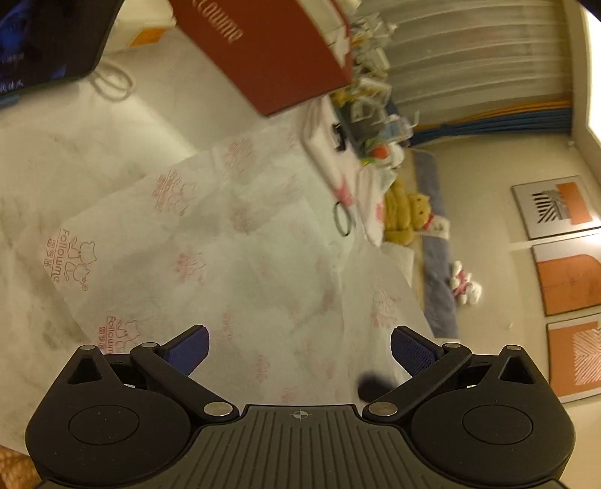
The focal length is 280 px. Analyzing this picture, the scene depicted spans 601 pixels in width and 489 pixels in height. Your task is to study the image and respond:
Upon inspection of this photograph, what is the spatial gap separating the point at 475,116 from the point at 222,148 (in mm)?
2455

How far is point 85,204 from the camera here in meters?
0.138

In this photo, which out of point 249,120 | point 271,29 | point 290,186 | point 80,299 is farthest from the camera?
point 290,186

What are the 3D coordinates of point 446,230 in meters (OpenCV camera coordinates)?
(0.955, -0.197, 1.671)

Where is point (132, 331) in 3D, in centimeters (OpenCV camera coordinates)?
(-11.0, 4.6, 15.7)

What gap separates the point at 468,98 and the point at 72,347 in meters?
2.563

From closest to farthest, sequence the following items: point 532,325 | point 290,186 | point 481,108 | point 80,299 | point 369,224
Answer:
1. point 80,299
2. point 290,186
3. point 369,224
4. point 532,325
5. point 481,108

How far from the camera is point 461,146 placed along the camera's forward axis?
6.558 feet

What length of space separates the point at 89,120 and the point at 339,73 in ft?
0.750

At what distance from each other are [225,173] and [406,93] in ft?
7.446

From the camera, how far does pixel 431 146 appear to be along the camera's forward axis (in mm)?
2156

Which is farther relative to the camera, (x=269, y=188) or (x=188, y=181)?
(x=269, y=188)

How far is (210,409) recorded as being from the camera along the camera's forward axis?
0.201ft

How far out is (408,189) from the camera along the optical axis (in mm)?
1780

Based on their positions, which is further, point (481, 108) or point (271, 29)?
point (481, 108)

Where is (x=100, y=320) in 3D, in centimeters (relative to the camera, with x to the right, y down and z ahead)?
(-12.3, 3.7, 14.0)

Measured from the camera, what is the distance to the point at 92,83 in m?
0.131

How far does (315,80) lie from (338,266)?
0.262m

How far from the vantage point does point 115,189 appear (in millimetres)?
157

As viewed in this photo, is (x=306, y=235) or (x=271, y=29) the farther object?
(x=306, y=235)

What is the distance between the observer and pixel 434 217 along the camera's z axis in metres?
1.687

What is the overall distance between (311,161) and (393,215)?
1.334 metres

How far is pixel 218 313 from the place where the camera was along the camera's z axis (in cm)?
22.3
